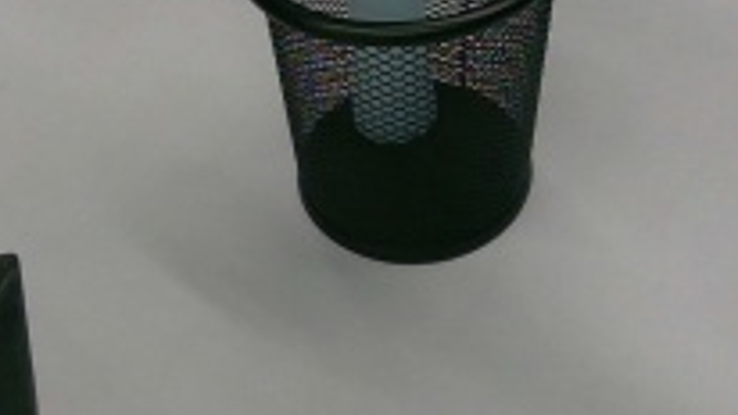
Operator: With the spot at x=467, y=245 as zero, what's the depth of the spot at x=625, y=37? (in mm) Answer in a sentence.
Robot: Behind the spot at x=467, y=245, at a greater camera distance, sits the spot at x=625, y=37, by 63 mm.
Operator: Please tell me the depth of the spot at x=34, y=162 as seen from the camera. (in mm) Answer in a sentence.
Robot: The distance between the camera and the spot at x=34, y=162 comes out to 300 mm.
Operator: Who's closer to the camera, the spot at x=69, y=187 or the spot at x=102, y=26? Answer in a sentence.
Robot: In the comparison between the spot at x=69, y=187 and the spot at x=102, y=26, the closer to the camera is the spot at x=69, y=187.
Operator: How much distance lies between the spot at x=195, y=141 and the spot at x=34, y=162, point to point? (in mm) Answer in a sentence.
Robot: The actual distance between the spot at x=195, y=141 and the spot at x=34, y=162 is close to 64 mm.
